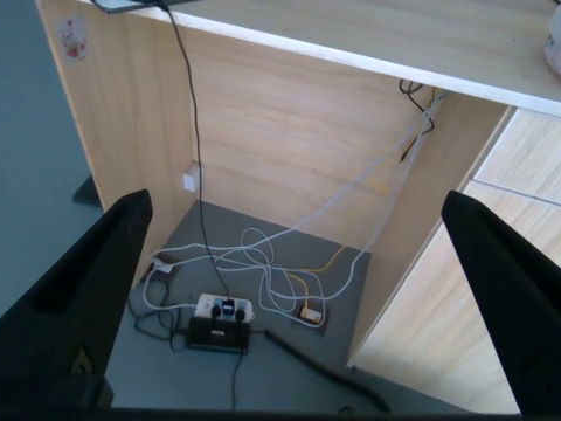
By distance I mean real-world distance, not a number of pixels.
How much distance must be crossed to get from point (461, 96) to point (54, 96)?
1.907 meters

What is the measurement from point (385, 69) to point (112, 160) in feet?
2.325

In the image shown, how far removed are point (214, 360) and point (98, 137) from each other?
0.719 metres

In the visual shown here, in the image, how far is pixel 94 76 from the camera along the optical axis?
810mm

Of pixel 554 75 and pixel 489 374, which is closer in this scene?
pixel 554 75

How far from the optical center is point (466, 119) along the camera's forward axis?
2.372 ft

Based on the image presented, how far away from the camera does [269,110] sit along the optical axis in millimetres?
1176

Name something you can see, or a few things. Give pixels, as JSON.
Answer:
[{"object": "floor cables", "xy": [268, 268]}]

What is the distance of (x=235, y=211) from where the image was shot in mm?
1536

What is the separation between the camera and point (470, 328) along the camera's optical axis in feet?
2.856

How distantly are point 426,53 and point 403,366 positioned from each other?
849 mm

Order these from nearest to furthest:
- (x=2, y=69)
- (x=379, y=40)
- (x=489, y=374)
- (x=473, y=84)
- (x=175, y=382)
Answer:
1. (x=473, y=84)
2. (x=379, y=40)
3. (x=489, y=374)
4. (x=175, y=382)
5. (x=2, y=69)

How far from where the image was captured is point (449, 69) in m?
0.533

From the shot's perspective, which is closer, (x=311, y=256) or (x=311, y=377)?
(x=311, y=377)

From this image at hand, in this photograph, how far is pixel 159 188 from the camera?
1.239 meters

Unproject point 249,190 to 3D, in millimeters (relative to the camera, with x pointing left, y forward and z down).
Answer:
(112, 1431, -75)

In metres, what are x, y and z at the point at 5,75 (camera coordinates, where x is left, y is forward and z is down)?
(1.453, 2.027, -0.713)

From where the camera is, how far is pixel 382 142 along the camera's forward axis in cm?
113.5
